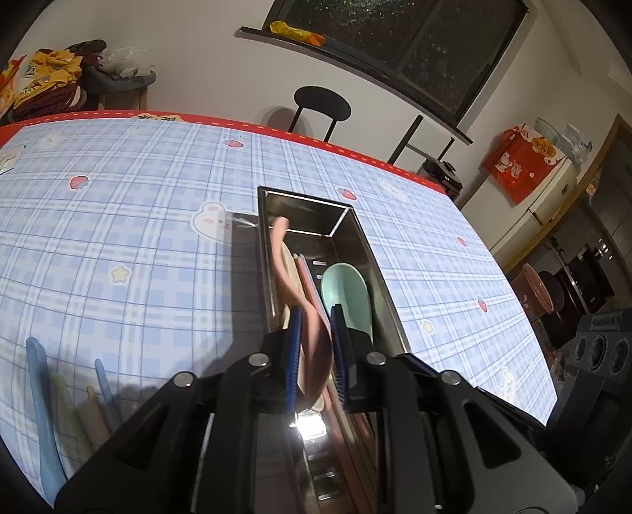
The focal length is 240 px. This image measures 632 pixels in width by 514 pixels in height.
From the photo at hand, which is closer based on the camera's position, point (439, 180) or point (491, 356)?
point (491, 356)

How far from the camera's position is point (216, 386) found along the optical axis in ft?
0.22

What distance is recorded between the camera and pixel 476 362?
0.22m

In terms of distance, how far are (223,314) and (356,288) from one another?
4.10 inches

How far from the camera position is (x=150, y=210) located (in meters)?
0.18

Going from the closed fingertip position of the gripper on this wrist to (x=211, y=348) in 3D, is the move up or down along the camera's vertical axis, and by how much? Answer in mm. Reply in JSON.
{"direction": "down", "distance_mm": 26}

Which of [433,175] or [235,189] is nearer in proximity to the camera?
[235,189]

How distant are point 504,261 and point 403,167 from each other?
3.691 ft

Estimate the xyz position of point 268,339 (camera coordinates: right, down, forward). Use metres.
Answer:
(-0.020, 0.035, 0.095)

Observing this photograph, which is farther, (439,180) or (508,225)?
(508,225)

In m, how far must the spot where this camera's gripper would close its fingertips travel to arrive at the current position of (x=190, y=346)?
0.08

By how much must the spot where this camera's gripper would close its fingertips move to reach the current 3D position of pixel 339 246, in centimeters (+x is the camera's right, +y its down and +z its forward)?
(2.4, -4.1, 11.0)

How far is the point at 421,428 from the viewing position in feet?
0.15

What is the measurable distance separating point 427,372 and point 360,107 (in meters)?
1.28

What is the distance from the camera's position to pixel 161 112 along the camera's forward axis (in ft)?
1.02

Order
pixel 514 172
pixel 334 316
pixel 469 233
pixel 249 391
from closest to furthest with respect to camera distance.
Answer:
pixel 249 391 < pixel 334 316 < pixel 469 233 < pixel 514 172

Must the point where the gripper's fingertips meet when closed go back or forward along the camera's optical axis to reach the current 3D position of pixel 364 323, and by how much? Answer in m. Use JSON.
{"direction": "forward", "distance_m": 0.048}

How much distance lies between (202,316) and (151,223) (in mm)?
99

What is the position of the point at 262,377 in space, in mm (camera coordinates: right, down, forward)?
(-18, 42, 73)

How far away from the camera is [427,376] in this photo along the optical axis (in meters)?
0.07

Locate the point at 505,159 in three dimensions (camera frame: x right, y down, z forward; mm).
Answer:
(1373, -681, 1273)

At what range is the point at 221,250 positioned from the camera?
0.19m

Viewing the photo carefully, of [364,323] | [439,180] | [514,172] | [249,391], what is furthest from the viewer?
[514,172]

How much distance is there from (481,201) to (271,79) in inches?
64.19

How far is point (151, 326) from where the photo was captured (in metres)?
0.13

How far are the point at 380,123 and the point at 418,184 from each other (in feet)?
2.78

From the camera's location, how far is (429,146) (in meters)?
1.33
